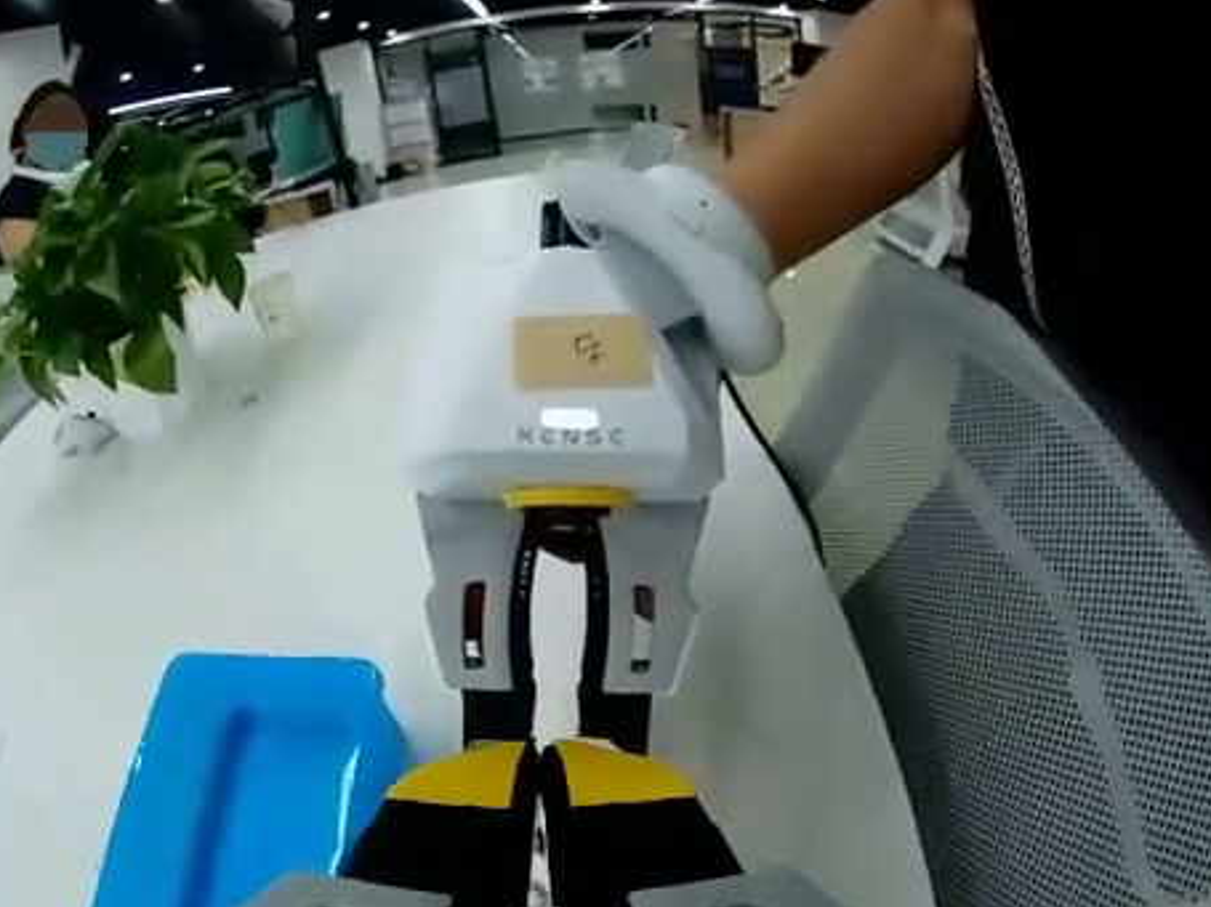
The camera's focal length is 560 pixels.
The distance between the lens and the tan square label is 10.0 cm.
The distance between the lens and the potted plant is 39.4 cm.
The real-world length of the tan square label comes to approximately 2.5 cm.
